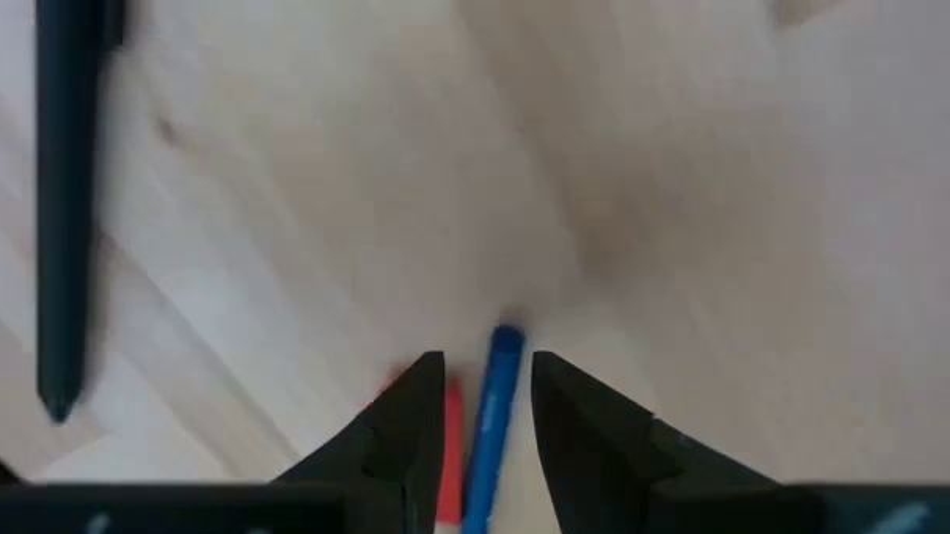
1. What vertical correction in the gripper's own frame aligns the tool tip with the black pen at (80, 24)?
Up by 0.068 metres
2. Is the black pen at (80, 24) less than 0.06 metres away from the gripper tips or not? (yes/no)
No
